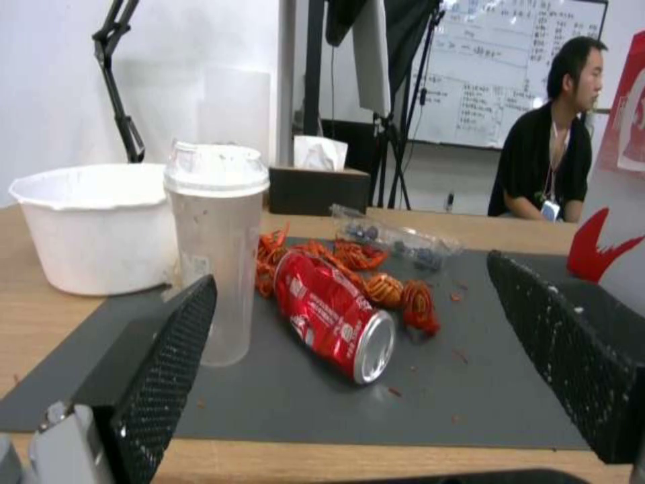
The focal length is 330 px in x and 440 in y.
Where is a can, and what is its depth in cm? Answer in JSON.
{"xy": [332, 316], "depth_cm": 30.3}
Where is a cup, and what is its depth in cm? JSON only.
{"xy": [217, 249], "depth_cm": 26.2}
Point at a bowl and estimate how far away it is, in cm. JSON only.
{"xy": [95, 225], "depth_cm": 35.2}
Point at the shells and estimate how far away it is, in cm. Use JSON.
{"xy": [377, 281], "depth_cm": 41.4}
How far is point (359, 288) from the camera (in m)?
0.426
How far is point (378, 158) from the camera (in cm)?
250.5
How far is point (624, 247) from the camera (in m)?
0.472
